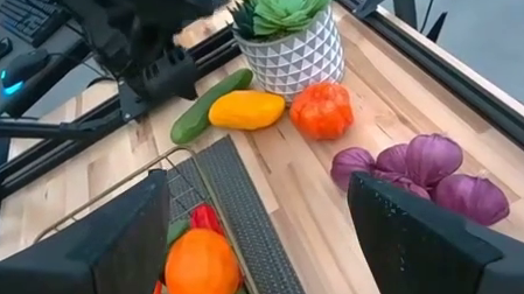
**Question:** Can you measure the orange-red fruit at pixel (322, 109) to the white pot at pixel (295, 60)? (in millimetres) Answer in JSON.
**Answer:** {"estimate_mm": 70}

